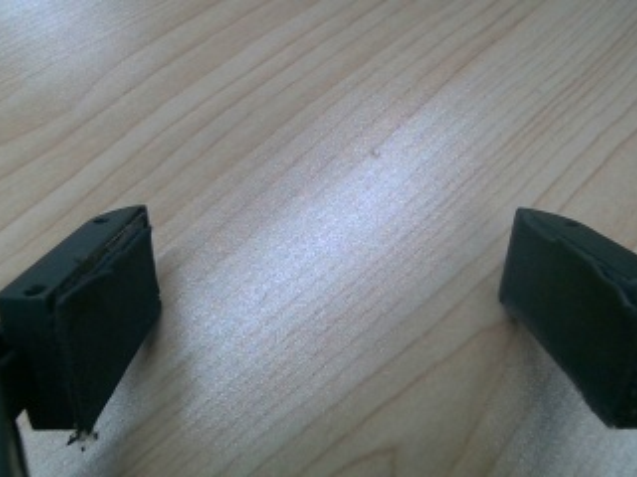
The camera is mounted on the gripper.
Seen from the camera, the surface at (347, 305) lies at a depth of 101 millimetres.
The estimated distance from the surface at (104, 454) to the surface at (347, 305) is 60 millimetres.
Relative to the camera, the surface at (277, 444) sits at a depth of 88 millimetres.
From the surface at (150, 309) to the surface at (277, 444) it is 39 millimetres.
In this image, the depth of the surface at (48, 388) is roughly 63 millimetres.
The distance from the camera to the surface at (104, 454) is 86 millimetres.
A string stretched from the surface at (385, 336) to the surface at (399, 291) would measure 12 millimetres.
